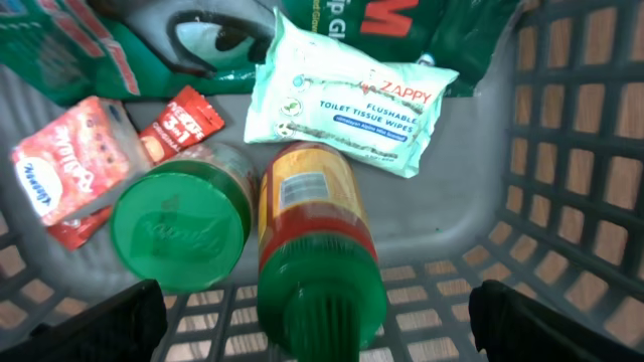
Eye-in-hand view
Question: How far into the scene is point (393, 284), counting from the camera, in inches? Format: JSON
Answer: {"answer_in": 9.2}

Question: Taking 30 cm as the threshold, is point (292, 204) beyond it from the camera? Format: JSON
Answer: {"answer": false}

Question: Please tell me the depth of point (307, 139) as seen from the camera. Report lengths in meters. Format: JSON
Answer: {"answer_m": 0.203}

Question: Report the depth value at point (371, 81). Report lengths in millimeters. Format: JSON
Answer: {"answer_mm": 187}

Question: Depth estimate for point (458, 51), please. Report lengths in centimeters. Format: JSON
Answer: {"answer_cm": 20.5}

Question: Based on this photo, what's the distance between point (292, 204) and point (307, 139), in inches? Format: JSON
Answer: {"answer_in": 3.2}

